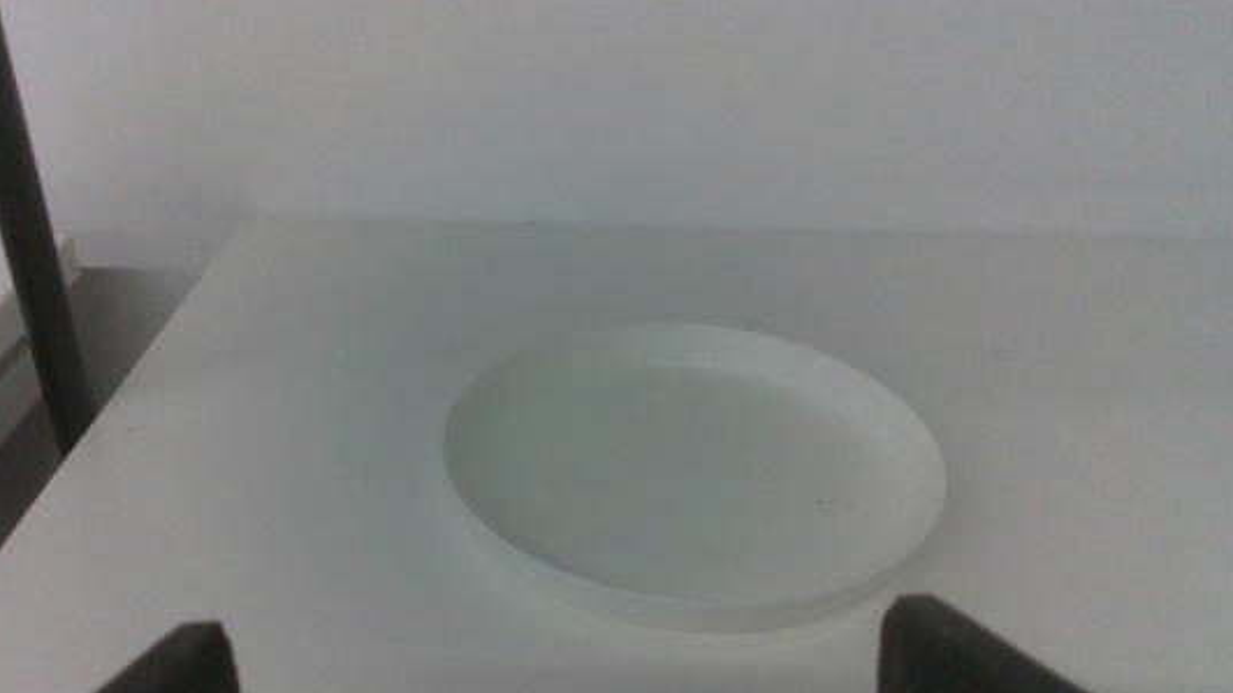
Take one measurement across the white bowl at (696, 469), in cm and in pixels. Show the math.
Physical span ≈ 18.0 cm
Edges: (448, 478), (946, 478)
Span in the image = 946 - 448 = 498 px
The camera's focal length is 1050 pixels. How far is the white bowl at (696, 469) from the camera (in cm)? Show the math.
Distance from the camera = focal length · physical span / span in the image = 1050 · 18.0 / 498 = 38.0 cm
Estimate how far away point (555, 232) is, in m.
0.621
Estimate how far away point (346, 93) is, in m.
0.589
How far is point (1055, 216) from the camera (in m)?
0.602
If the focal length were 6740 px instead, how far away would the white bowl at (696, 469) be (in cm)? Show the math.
Distance from the camera = focal length · physical span / span in the image = 6740 · 18.0 / 498 = 243.6 cm
